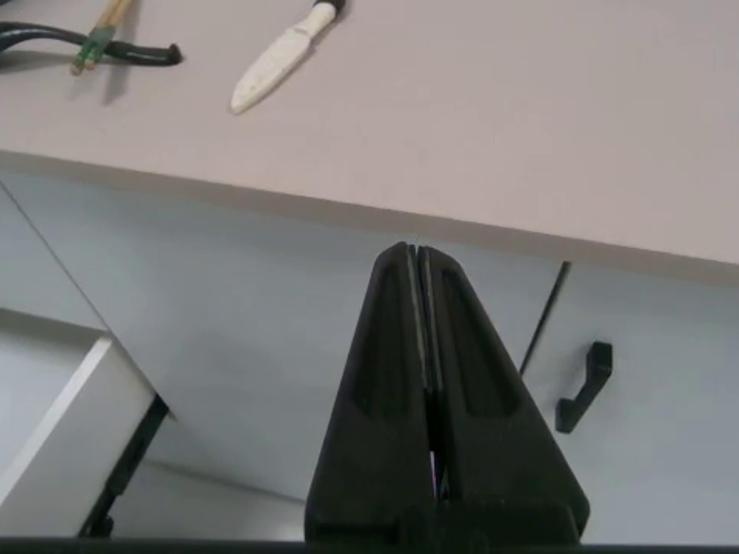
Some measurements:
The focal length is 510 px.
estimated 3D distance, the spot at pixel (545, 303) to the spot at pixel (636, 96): 6 inches.
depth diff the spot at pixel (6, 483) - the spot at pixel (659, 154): 6 inches.
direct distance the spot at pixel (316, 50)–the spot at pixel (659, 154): 10 inches.
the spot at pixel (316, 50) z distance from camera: 16 inches.
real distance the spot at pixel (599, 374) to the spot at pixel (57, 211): 16 inches.
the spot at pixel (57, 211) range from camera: 15 inches.
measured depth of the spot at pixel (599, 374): 14 inches.
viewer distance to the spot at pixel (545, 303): 13 inches.
